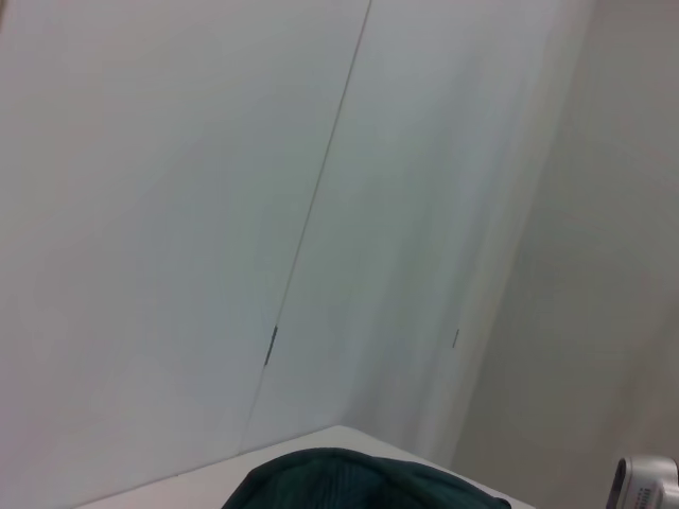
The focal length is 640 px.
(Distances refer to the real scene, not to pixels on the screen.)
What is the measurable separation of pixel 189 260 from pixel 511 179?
1.04 meters

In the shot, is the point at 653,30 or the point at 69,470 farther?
the point at 653,30

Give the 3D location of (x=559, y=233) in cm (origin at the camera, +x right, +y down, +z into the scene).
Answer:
(59.2, -6.2, 169.3)

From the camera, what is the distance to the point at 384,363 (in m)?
1.03

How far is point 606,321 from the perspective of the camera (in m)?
1.63

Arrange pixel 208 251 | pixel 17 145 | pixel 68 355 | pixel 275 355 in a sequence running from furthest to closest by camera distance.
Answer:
pixel 275 355
pixel 208 251
pixel 68 355
pixel 17 145

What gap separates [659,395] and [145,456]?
139.4 centimetres

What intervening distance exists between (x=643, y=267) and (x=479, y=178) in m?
0.66

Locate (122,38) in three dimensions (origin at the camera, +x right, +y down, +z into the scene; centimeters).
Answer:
(-13.5, -14.1, 42.0)

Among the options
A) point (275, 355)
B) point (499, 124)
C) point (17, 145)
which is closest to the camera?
point (17, 145)

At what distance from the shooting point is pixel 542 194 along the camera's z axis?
1.72 metres

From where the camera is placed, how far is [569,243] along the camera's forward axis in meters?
1.68

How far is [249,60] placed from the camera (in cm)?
53.2

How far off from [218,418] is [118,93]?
0.35 metres

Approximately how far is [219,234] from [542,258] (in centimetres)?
131.8

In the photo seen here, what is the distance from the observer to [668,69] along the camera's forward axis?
1.61 meters

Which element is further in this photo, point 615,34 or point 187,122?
point 615,34

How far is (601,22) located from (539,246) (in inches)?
23.45

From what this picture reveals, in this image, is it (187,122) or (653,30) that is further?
(653,30)

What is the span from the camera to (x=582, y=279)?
166.1 cm

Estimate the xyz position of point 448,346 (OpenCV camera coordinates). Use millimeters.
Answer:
(241, 185, 1349)

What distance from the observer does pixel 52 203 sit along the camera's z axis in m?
0.41

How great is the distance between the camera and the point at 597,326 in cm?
163.9
